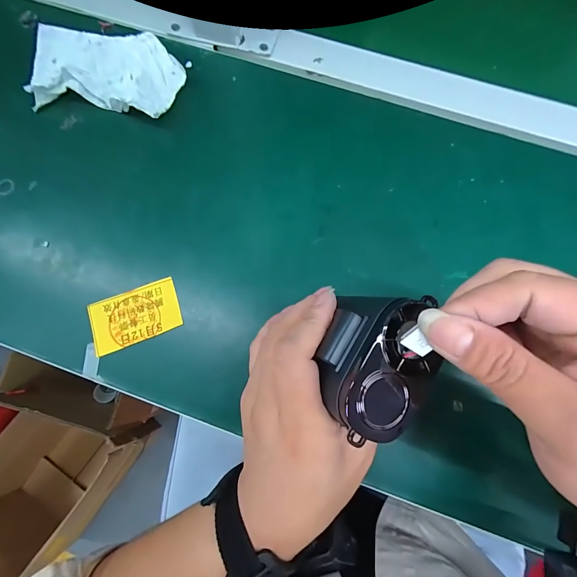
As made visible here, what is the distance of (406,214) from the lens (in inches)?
10.02

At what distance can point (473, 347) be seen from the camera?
122mm

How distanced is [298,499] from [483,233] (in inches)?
9.01

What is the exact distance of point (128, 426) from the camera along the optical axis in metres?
0.637

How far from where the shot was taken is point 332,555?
0.198 m

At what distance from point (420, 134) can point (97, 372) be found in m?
0.315

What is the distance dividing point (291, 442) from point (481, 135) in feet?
0.933

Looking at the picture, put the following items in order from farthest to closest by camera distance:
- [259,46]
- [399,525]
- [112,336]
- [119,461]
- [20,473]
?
1. [20,473]
2. [119,461]
3. [259,46]
4. [399,525]
5. [112,336]

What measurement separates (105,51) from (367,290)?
300mm

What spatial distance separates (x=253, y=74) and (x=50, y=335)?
54.3 cm

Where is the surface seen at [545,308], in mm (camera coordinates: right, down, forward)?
(94, 7, 115)

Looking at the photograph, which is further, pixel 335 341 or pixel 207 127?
pixel 207 127

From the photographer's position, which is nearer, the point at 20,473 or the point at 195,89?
the point at 195,89

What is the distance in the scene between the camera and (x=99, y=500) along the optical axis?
0.778 meters

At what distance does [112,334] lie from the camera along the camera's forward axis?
0.229m

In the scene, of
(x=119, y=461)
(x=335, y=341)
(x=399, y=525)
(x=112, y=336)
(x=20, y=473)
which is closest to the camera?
(x=335, y=341)

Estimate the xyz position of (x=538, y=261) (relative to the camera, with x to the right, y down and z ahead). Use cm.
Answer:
(19.3, -2.1, 24.5)

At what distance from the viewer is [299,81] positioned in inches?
11.20

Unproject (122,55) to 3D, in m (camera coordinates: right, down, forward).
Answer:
(-0.138, -0.193, 0.263)

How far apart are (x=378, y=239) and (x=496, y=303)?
135 millimetres

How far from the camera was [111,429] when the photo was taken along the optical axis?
58.4 cm

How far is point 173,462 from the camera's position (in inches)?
16.42

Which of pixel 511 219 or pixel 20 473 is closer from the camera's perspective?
pixel 511 219
